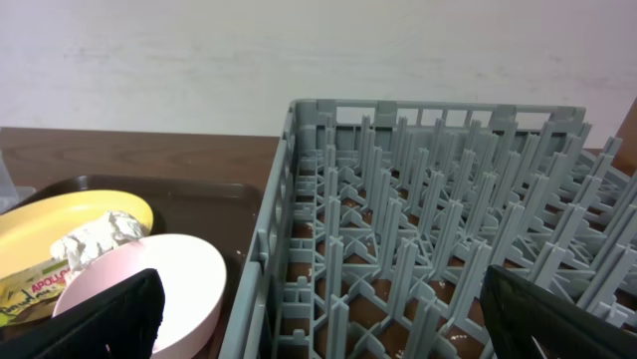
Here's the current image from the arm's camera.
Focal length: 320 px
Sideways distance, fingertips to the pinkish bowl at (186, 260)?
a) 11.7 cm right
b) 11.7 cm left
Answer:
b
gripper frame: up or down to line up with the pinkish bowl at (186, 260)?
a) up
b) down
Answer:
b
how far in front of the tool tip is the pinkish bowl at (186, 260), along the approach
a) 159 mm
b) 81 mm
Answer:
a
